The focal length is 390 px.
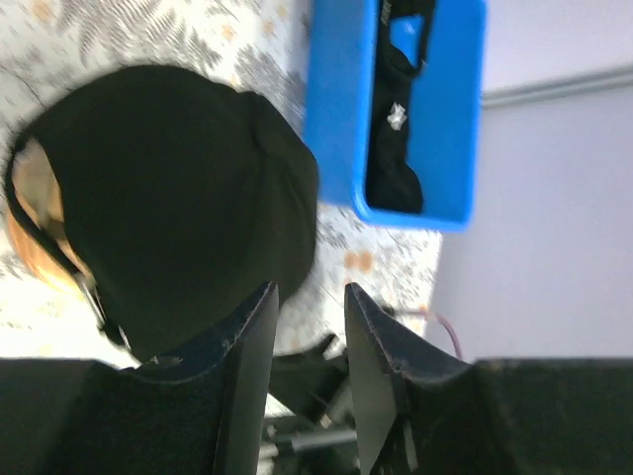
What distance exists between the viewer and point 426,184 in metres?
0.66

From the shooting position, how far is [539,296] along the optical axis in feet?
2.39

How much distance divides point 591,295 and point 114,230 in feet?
2.52

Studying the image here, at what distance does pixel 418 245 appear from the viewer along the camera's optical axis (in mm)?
762

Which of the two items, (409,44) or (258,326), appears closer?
(258,326)

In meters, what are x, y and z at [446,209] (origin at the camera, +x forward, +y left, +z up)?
(0.637, -0.212, 0.056)

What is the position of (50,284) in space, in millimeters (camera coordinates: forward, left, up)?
(318, 224, -35)

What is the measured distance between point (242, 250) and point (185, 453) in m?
0.16

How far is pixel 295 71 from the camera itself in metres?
0.50

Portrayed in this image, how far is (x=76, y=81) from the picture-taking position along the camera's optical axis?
331 mm

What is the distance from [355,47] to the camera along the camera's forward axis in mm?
423

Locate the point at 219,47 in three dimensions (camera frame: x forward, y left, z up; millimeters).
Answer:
(423, 111, 218)

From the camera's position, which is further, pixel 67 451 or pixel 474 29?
pixel 474 29

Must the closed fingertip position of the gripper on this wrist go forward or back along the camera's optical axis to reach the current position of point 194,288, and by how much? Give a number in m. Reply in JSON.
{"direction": "forward", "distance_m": 0.054}

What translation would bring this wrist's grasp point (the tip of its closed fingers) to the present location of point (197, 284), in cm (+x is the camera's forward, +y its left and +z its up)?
(5.4, 6.1, -0.3)

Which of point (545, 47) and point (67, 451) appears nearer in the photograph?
point (67, 451)

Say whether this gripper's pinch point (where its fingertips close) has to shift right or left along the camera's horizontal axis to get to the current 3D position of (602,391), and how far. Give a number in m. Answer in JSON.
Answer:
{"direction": "right", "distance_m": 0.028}

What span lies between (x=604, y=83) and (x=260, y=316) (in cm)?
89.1

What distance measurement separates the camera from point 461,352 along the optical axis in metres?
0.78

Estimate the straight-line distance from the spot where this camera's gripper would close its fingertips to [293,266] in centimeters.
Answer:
8.2

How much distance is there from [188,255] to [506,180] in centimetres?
78.9

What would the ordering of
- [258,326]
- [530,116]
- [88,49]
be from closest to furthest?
[258,326] → [88,49] → [530,116]

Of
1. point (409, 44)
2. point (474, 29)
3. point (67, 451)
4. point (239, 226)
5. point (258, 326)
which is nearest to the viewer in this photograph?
point (67, 451)

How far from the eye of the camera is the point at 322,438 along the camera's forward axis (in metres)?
0.58

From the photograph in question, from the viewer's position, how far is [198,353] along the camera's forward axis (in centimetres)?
8.2

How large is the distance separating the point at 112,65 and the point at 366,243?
43.1 cm

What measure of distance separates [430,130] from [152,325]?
0.59 m
